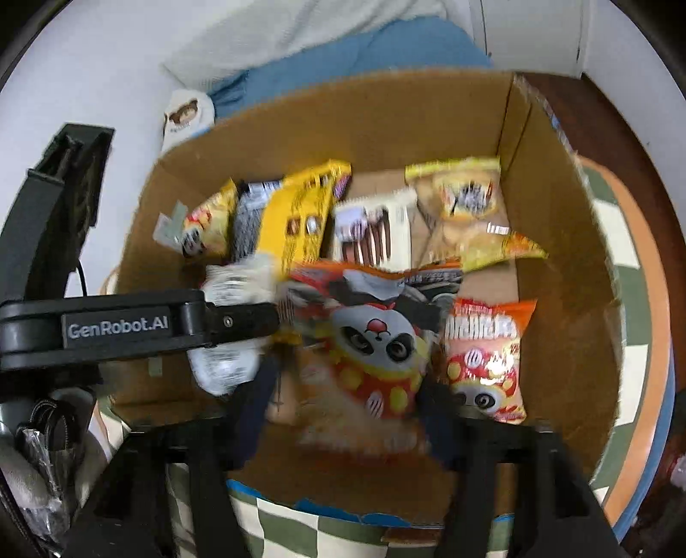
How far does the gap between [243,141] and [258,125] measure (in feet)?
0.08

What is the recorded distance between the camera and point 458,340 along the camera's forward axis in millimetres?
144

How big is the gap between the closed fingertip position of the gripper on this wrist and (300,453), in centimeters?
8.0

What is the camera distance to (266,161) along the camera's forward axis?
21.7cm

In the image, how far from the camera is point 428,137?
7.02 inches

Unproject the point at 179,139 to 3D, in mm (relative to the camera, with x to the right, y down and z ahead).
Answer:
(-726, -685, 888)

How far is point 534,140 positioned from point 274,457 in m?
0.26

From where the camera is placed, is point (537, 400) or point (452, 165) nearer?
point (537, 400)

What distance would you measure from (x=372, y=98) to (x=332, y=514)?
0.785 ft

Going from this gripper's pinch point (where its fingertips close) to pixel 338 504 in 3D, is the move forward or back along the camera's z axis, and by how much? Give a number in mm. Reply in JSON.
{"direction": "back", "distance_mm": 41}

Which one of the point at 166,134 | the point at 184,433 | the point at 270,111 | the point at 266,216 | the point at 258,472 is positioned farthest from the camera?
the point at 166,134

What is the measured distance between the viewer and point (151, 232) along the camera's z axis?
0.21 m

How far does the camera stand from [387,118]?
165 mm

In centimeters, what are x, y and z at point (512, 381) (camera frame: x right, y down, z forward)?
(10.1, 5.3, 12.5)

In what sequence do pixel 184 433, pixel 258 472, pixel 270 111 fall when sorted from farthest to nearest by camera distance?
pixel 270 111, pixel 258 472, pixel 184 433

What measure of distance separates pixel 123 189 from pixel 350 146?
45.43 inches

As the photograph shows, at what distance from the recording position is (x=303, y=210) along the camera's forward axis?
0.656 feet

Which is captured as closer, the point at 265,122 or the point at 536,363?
the point at 536,363

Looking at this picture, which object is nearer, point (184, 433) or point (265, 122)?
point (184, 433)

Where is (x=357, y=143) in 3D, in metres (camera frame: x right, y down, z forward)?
(0.014, -0.122, 0.194)

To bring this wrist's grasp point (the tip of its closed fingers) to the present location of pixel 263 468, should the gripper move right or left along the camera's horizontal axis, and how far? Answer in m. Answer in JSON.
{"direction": "left", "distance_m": 0.045}

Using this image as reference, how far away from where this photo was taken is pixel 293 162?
0.22 meters

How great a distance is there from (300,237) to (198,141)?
13.5 cm

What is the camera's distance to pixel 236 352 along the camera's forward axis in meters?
0.16

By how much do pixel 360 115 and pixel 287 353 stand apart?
0.652 feet

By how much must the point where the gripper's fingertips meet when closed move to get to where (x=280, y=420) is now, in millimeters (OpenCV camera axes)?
(-54, 77, 79)

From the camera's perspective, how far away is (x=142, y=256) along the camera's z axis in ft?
0.66
